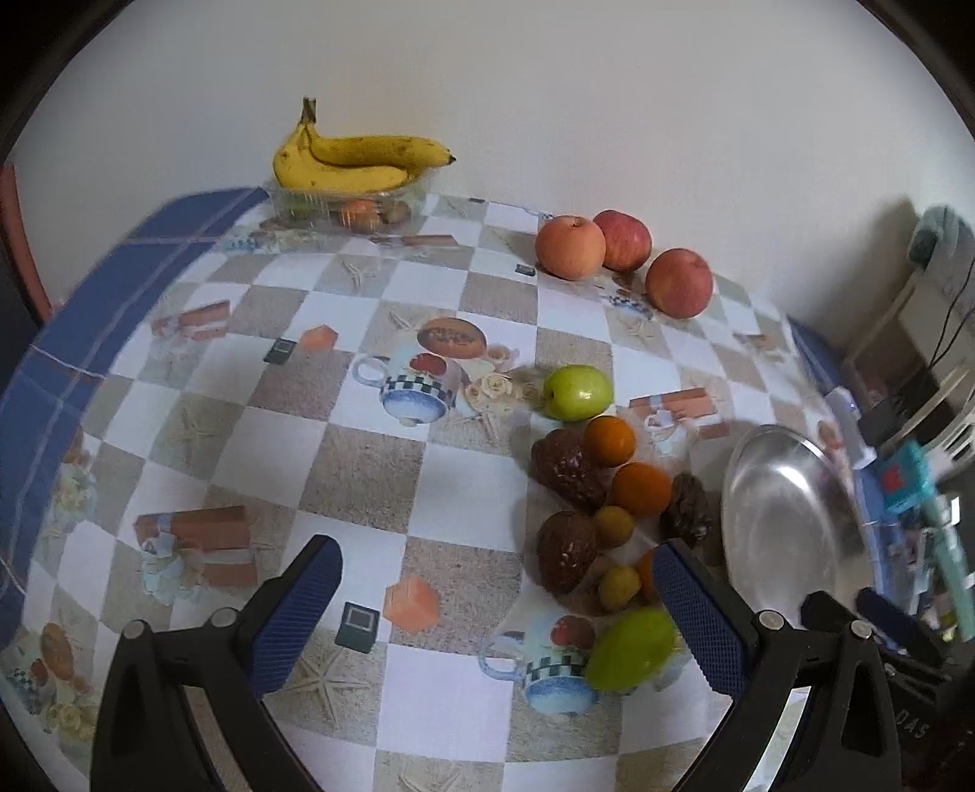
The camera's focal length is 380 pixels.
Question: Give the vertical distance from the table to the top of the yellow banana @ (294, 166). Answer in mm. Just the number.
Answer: 88

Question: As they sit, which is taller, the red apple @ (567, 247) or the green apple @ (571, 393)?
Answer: red apple

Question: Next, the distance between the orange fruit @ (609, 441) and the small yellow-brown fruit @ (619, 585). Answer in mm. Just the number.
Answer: 90

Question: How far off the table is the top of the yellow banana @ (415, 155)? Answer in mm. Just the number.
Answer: 92

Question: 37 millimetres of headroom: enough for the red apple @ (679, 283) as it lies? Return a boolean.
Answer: False

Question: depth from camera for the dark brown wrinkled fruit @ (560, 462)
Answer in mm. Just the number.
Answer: 213

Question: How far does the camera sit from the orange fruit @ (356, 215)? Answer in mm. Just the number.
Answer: 329

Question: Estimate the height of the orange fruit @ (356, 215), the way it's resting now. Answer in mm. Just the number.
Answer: 40

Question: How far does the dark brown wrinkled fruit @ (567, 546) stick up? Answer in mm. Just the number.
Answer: 28

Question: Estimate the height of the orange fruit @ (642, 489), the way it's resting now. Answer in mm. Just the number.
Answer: 30

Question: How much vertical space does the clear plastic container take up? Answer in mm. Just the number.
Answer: 44

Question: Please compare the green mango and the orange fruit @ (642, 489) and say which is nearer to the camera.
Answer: green mango

